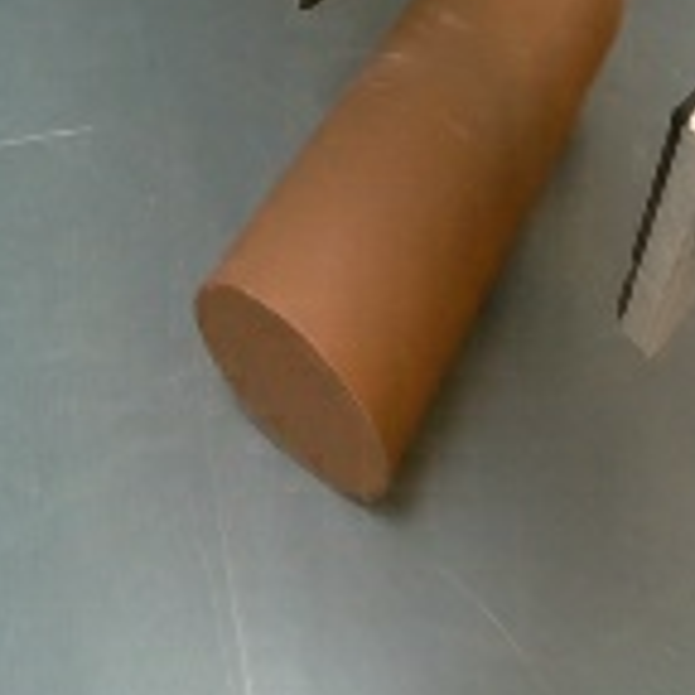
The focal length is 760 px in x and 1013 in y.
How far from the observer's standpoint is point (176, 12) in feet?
0.69

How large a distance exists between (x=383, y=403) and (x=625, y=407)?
5.6cm

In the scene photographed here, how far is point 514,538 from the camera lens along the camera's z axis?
0.14 meters

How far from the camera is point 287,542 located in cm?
14.2

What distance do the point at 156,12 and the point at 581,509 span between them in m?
0.15

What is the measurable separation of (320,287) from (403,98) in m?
0.03

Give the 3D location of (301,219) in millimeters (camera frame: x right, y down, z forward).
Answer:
(-7, -16, 122)

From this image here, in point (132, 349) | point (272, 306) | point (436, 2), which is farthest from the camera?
point (132, 349)

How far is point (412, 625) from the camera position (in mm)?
133

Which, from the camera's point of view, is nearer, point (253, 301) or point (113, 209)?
point (253, 301)

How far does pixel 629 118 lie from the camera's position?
17.8 cm

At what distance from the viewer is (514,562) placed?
0.14 m

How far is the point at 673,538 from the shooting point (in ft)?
0.44

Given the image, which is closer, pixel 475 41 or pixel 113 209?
pixel 475 41

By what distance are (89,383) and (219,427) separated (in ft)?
0.10

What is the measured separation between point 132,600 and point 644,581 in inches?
3.56

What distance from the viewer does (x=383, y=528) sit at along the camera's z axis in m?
0.14

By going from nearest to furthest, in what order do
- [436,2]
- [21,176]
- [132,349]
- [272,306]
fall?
[272,306], [436,2], [132,349], [21,176]

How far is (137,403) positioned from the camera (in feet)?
0.52

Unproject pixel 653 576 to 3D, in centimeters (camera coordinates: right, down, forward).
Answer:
(5.4, 3.1, 13.2)

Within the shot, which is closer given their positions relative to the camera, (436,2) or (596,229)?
(436,2)

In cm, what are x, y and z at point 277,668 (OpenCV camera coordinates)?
(-1.1, 4.0, 13.3)

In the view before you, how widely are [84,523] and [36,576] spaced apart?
0.033 ft
